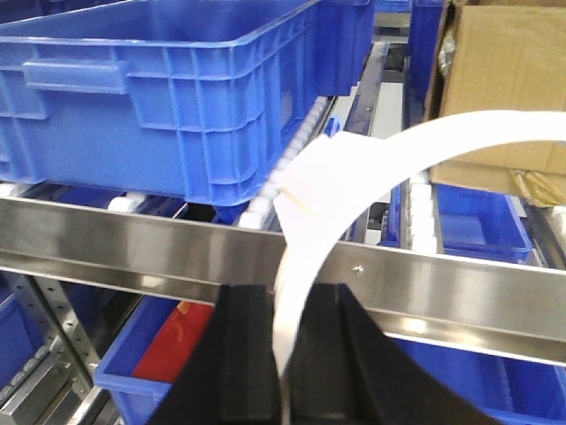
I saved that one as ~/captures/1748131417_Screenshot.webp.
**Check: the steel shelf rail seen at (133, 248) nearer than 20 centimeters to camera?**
no

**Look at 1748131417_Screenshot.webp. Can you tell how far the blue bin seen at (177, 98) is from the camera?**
41.2 centimeters

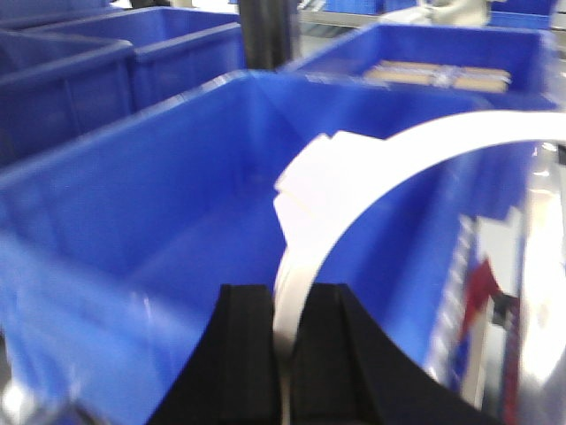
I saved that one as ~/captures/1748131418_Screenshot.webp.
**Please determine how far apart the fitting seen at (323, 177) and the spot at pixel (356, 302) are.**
3.2 centimeters

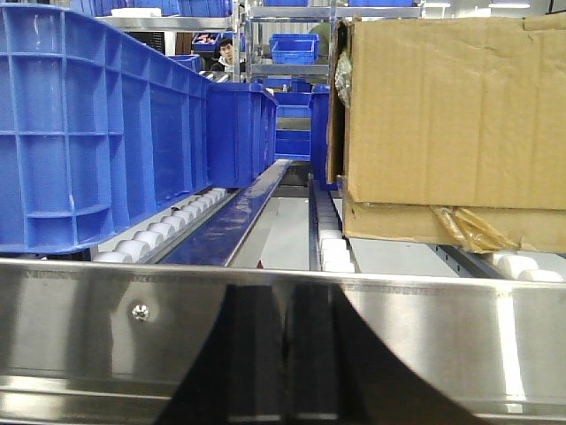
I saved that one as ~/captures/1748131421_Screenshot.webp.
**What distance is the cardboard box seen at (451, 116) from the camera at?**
37.1 centimeters

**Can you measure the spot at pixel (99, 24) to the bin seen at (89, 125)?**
7.5 centimeters

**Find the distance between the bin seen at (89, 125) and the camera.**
32.8 centimeters

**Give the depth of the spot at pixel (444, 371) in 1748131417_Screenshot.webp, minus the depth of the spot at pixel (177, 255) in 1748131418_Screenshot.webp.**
36.0 centimeters

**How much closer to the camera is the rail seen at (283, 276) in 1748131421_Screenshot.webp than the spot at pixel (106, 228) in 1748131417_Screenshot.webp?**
18.7 centimeters

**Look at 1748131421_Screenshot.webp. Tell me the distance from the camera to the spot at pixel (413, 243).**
39.7 centimeters

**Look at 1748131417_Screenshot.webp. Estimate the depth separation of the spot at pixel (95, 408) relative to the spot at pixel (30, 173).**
41.4 centimeters

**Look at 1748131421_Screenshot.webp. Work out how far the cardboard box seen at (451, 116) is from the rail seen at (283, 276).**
21.9 centimeters

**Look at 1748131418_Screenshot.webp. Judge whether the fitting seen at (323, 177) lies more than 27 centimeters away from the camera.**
no

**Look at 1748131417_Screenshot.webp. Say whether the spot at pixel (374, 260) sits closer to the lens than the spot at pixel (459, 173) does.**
yes

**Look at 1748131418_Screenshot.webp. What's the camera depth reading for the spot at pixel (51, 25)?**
92.0 centimeters

